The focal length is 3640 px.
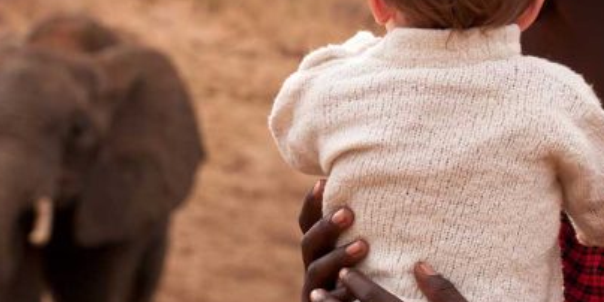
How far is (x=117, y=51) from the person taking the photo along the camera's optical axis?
12425 mm

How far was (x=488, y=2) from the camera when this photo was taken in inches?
153

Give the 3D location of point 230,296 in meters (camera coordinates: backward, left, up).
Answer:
(-17.24, 0.34, -0.69)

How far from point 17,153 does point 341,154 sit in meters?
7.00

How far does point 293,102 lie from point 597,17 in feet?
1.25

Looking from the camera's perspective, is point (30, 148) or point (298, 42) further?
point (298, 42)

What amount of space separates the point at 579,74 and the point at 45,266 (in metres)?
8.26

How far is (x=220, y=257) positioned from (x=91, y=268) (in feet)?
20.2

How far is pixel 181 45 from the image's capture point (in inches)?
1014

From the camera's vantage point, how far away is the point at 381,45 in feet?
13.4

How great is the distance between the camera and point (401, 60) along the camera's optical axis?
405cm

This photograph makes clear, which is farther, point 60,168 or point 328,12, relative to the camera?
point 328,12

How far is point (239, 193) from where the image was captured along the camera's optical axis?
20676 mm

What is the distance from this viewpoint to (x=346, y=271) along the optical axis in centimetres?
403

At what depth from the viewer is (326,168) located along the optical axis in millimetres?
4193

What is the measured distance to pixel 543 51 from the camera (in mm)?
4285

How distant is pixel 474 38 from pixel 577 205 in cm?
22

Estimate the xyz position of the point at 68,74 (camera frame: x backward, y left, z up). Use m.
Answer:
(-11.77, 0.76, 0.25)

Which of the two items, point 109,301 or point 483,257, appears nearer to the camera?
point 483,257

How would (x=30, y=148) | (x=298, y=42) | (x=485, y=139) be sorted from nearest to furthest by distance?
1. (x=485, y=139)
2. (x=30, y=148)
3. (x=298, y=42)

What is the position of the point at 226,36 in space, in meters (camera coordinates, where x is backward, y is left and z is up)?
(-26.64, 0.55, 0.84)

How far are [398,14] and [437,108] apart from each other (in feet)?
0.41

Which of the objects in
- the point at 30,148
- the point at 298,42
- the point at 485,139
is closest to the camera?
the point at 485,139
